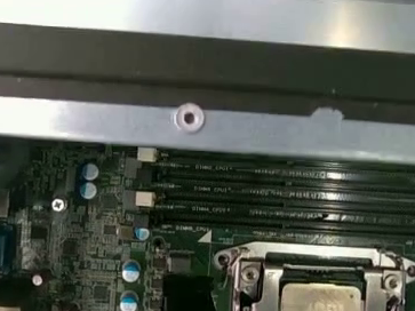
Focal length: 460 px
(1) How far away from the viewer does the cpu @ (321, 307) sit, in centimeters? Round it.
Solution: It's about 23 cm away.
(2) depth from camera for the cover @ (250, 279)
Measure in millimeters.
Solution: Around 225 mm.
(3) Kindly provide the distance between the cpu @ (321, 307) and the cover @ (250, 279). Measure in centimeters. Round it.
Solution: I'd say 4 cm.
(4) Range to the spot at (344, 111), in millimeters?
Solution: 78 mm or so.
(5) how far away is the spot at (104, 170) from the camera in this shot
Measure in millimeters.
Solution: That's 220 mm.
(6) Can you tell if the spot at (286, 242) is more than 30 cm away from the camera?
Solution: no
